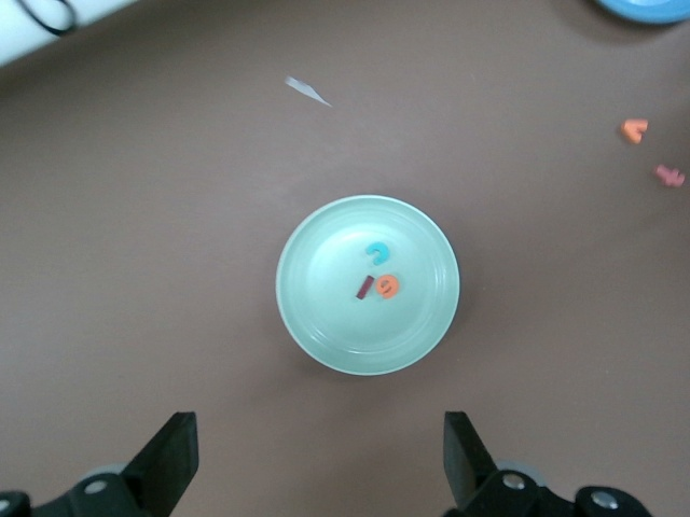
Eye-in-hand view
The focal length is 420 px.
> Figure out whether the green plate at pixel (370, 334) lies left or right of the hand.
right
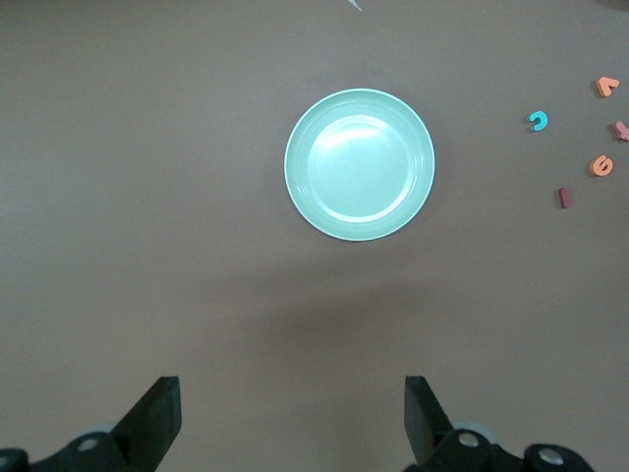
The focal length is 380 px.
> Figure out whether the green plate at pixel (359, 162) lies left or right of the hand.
right
